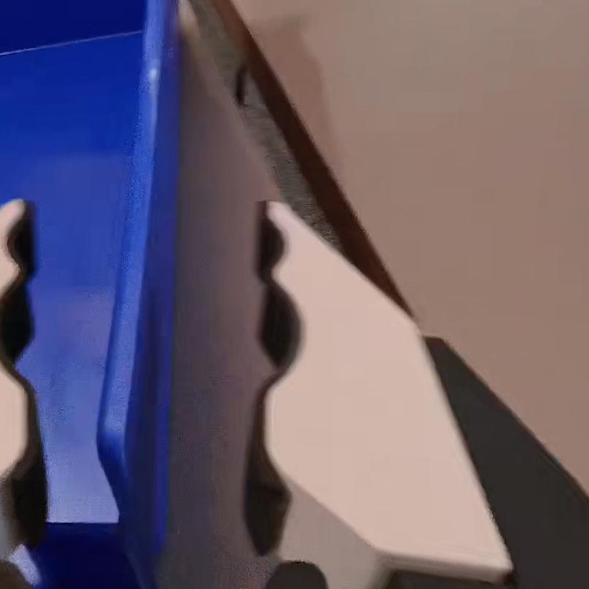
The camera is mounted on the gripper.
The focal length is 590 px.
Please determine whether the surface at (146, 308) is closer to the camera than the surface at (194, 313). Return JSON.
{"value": true}
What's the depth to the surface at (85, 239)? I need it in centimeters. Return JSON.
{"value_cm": 23}
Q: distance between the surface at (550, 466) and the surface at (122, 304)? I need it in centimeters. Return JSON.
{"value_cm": 7}
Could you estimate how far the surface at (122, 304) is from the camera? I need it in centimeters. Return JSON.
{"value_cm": 10}
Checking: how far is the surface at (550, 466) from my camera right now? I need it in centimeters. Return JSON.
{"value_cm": 8}
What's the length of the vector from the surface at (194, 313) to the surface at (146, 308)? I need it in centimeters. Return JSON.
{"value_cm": 11}
